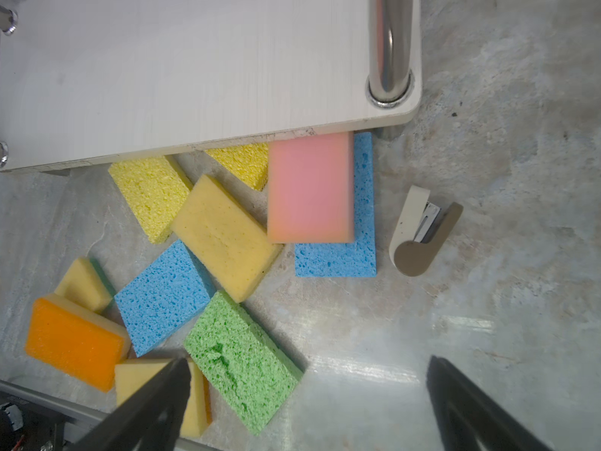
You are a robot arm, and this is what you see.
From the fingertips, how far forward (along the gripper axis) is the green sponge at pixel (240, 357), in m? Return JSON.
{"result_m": 0.110}

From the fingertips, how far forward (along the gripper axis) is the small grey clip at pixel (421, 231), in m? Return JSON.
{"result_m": 0.122}

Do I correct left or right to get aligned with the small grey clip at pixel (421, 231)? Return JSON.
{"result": "right"}

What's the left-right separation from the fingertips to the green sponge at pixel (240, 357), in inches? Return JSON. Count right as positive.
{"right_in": -2.9}

